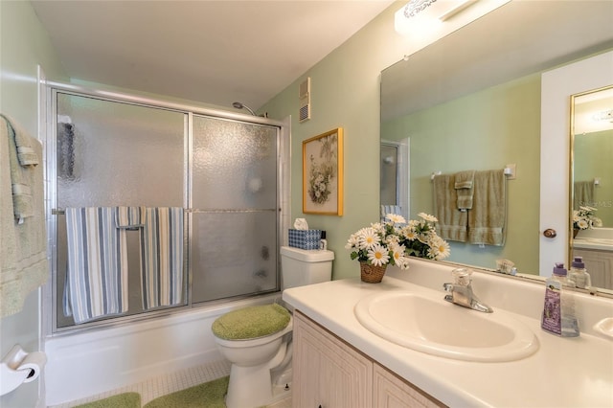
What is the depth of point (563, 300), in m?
0.750
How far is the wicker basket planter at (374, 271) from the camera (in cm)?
123.4
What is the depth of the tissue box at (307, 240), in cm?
176.4
